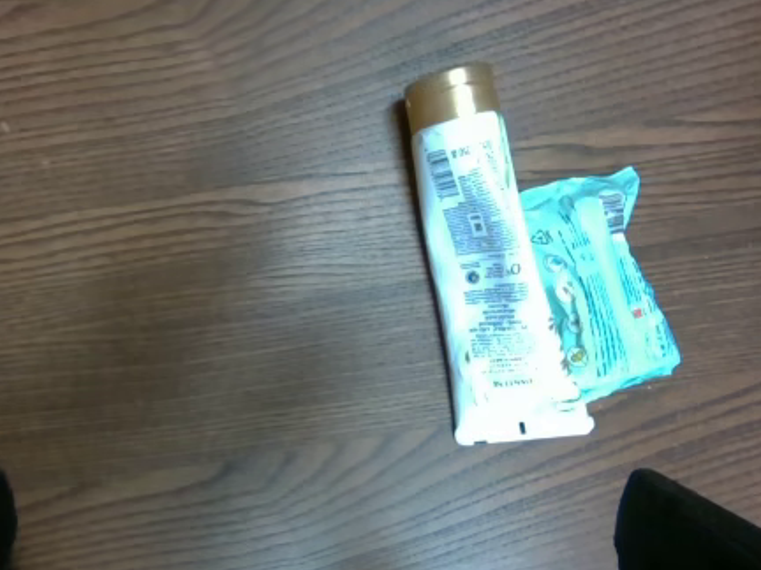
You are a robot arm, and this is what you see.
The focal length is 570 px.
1. Jaw opening for the gold cap at x=450, y=94?
Roughly 2.4 cm
2. What's your best estimate of how long the gold cap at x=450, y=94 is?
Roughly 4.5 cm
